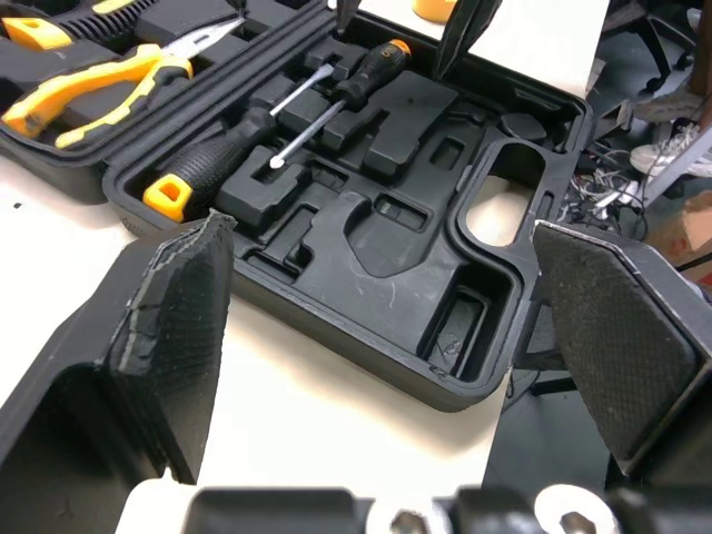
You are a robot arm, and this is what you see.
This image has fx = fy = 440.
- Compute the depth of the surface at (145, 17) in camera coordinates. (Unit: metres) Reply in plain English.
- The photo places the surface at (145, 17) at a depth of 0.276 m.
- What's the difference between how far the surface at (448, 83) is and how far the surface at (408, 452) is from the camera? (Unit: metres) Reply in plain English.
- The surface at (448, 83) sits deeper in the scene than the surface at (408, 452), by 0.129 m.
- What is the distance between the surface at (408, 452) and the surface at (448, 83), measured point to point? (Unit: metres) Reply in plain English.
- The straight-line distance between the surface at (408, 452) and the surface at (448, 83) is 0.243 m.
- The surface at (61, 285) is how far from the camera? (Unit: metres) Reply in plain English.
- The surface at (61, 285) sits 0.200 m from the camera.
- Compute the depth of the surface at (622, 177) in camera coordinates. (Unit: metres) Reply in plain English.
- The distance from the camera to the surface at (622, 177) is 1.332 m.
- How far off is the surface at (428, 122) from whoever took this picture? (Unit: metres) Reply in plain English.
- The depth of the surface at (428, 122) is 0.261 m.
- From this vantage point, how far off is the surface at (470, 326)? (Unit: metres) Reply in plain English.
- The z-distance from the camera to the surface at (470, 326) is 0.196 m.
